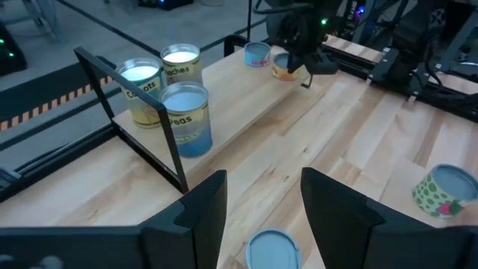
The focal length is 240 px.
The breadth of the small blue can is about 61 mm.
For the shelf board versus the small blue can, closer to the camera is the shelf board.
